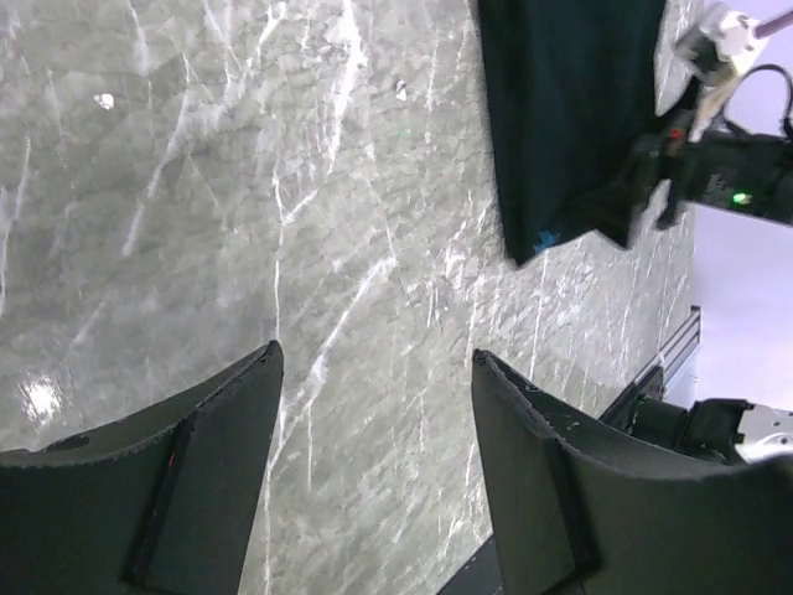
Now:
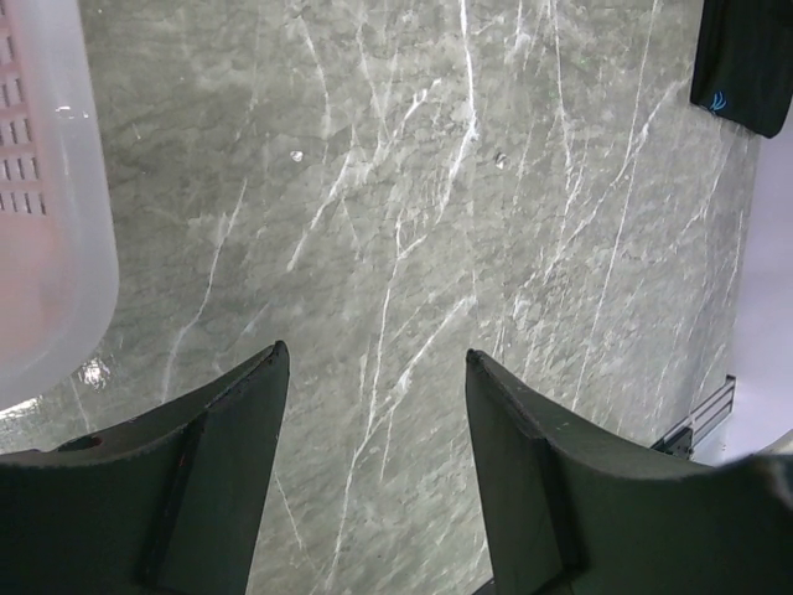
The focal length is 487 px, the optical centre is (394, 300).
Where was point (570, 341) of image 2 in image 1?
[519, 294]
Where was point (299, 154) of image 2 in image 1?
[108, 98]
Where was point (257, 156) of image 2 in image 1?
[39, 105]
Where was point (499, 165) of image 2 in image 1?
[401, 96]
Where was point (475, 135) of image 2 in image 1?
[362, 60]
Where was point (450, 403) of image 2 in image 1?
[383, 386]
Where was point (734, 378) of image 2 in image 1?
[698, 308]
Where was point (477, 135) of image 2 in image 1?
[365, 60]
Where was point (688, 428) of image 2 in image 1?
[658, 366]
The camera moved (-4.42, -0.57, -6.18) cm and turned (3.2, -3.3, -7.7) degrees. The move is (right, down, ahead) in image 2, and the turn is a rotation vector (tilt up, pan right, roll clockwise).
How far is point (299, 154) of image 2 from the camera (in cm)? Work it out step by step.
In image 1: (108, 98)
Lens distortion: small
Corrected for the turn = (108, 98) rotated by (-3.2, 3.3, 7.7) degrees = (176, 102)
Disparity in x = 176 − 299 = -123 px
Pixels from centre = 176 − 394 = -218 px
Depth = (focal length × move right − pixels from centre × move ahead) / disparity = (487 × (-4.42) − (-218) × (-6.18)) / (-123) = (-2152.54 − 1347.24) / (-123) = -3499.78 / (-123) = 28.5 cm
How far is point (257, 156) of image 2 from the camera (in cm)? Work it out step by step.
In image 1: (39, 105)
Lens distortion: small
Corrected for the turn = (39, 105) rotated by (-3.2, 3.3, 7.7) degrees = (113, 101)
Disparity in x = 113 − 257 = -144 px
Pixels from centre = 113 − 394 = -281 px
Depth = (focal length × move right − pixels from centre × move ahead) / disparity = (487 × (-4.42) − (-281) × (-6.18)) / (-144) = (-2152.54 − 1736.58) / (-144) = -3889.12 / (-144) = 27.0 cm
